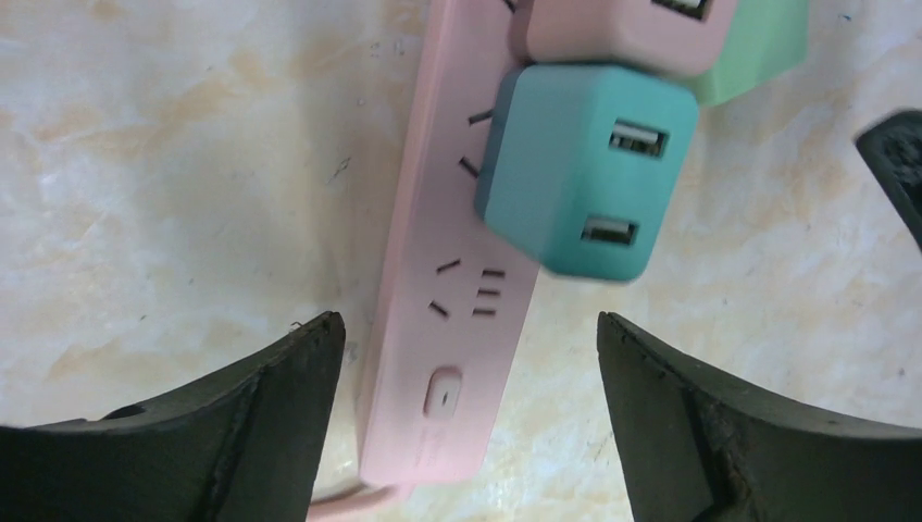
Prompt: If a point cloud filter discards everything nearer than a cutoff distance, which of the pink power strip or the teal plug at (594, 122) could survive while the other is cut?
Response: the pink power strip

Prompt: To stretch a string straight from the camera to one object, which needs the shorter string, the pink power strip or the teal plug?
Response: the teal plug

